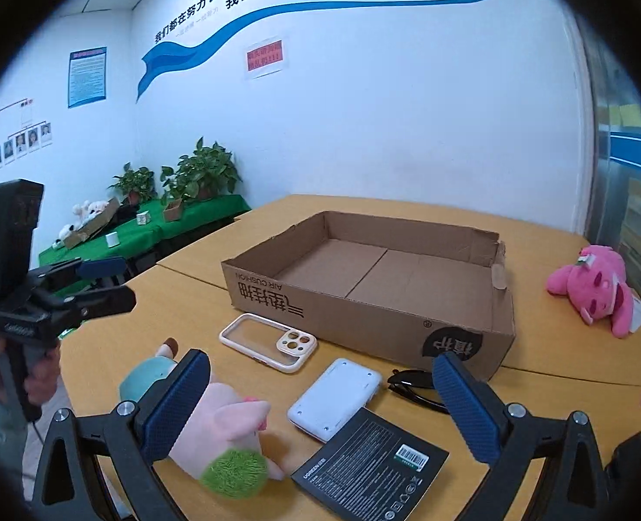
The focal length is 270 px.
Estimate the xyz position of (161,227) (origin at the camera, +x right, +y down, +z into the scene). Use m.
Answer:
(-0.758, -0.166, 1.104)

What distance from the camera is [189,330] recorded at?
0.423 metres

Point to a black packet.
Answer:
[370,469]

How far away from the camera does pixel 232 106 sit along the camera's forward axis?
1.302m

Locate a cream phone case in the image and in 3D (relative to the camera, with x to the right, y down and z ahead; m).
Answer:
(272,341), at (-0.074, 0.124, 0.392)

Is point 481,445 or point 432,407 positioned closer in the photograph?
point 481,445

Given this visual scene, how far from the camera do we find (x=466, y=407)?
0.074 meters

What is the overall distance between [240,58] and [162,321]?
144.9 centimetres

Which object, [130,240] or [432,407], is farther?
[130,240]

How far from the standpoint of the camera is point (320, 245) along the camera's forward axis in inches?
28.27

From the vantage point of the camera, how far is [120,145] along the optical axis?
5.834ft

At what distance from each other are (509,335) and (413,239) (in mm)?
439

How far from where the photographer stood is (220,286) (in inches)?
21.75

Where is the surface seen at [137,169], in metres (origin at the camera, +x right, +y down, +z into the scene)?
(-1.730, -0.884, 1.989)

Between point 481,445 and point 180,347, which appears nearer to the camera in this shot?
point 481,445

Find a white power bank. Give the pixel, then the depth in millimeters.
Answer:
[335,397], 267 millimeters

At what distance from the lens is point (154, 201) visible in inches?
75.47

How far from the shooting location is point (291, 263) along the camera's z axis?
2.067 feet

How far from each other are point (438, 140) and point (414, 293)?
777 mm

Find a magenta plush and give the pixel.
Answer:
(595, 288)

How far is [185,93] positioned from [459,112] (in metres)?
1.681
